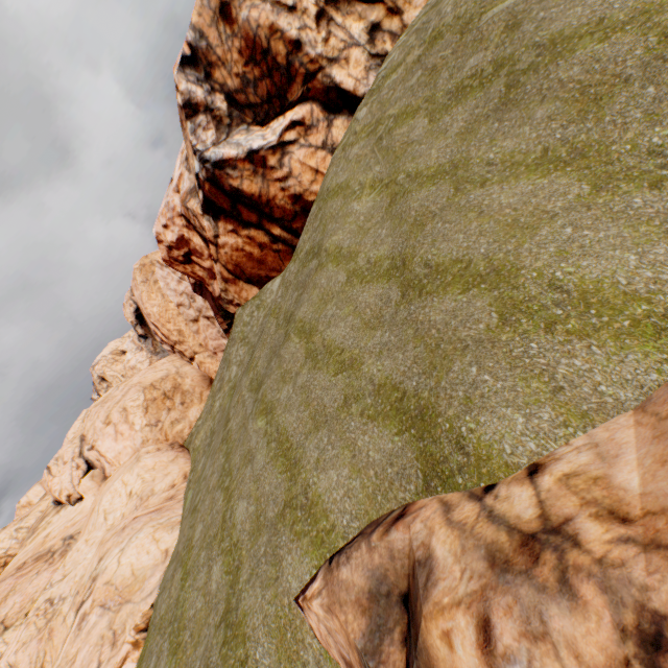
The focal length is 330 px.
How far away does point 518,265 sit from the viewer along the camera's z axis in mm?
6188

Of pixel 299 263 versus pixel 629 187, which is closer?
pixel 629 187

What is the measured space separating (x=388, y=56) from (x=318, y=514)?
69.2 feet

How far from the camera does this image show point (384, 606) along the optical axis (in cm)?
456

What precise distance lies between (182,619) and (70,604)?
1295 centimetres

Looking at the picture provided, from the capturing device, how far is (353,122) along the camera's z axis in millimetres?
17547

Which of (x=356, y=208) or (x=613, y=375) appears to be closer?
(x=613, y=375)

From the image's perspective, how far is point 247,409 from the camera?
14.8 meters

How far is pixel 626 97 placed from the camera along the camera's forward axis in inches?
250

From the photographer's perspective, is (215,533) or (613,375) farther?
(215,533)

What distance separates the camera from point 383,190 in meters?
12.3

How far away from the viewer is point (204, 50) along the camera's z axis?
20500 mm

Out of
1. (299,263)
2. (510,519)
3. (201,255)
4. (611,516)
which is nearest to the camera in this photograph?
(611,516)

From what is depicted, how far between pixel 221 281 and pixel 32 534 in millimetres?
34453

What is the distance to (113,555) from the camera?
17.5 m

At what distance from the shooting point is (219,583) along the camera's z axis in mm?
9211

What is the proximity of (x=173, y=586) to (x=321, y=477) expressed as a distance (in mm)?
9276

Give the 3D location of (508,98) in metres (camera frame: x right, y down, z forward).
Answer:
(4.57, -6.15, 8.73)

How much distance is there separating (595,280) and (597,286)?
5.0 inches

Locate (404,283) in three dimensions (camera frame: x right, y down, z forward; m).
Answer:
(1.85, -1.33, 8.78)

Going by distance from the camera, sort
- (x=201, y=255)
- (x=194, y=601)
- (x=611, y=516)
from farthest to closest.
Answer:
(x=201, y=255) → (x=194, y=601) → (x=611, y=516)

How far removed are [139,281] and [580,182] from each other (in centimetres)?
7872

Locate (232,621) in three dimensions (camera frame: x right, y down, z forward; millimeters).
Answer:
(-2347, 6632, 7703)
